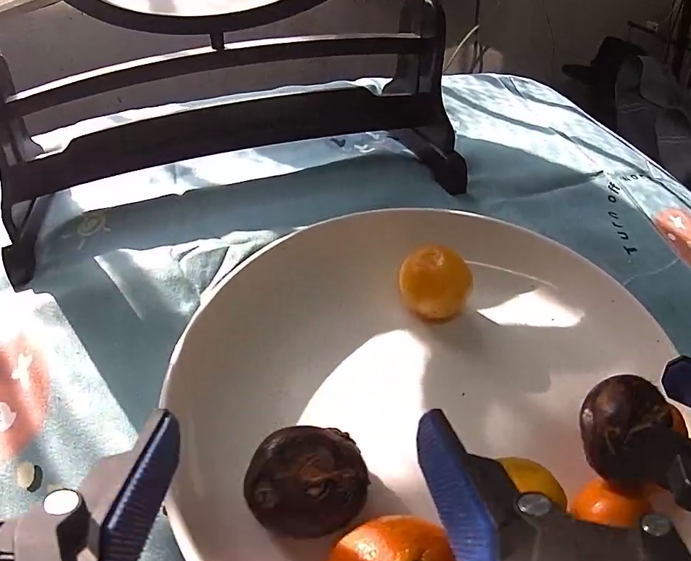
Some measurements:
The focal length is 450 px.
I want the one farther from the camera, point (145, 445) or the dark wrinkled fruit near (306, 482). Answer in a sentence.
Given point (145, 445) and the dark wrinkled fruit near (306, 482), the farther one from the lens is the dark wrinkled fruit near (306, 482).
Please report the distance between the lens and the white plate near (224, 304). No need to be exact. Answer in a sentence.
The depth of the white plate near (224, 304) is 20 cm.
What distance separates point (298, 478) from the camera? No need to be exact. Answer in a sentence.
Measured from the camera, point (298, 478) is 14 cm away.
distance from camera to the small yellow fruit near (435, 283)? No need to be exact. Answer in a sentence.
Judging by eye, the small yellow fruit near (435, 283) is 22 cm from the camera.
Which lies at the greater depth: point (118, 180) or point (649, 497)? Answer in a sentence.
Of point (118, 180) and point (649, 497), the one sitting further away is point (118, 180).
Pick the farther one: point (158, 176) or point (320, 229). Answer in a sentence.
Ranking point (158, 176) and point (320, 229) by depth, the farther comes out as point (158, 176).
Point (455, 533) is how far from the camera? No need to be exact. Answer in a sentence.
In camera coordinates, point (455, 533) has a depth of 8 cm.
